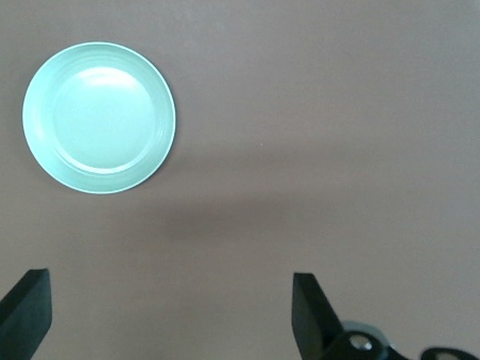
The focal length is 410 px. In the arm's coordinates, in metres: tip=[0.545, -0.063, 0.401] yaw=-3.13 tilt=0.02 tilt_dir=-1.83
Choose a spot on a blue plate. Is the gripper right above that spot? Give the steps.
Blue plate: pixel (99, 114)
Where the gripper would land: (189, 147)
Offset right in the picture ≈ -0.121 m
Offset up in the picture ≈ 0.047 m
Picture right, in the arm's axes = (cos(yaw), sin(yaw)) = (cos(-3.13), sin(-3.13)) = (-1.000, -0.012)
Picture up, in the arm's axes = (-sin(yaw), cos(yaw)) = (0.012, -1.000)
Move = offset right * picture right + offset up * picture up = -0.121 * (-1.000, -0.012) + 0.047 * (0.012, -1.000) = (0.122, -0.046) m
Goal = tip + move = (0.545, -0.063) + (0.122, -0.046) = (0.667, -0.109) m
Length of the move = sqrt(0.122^2 + (-0.046)^2) = 0.130 m
Lined up (within 0.02 m)? 0.130 >= 0.02, so no
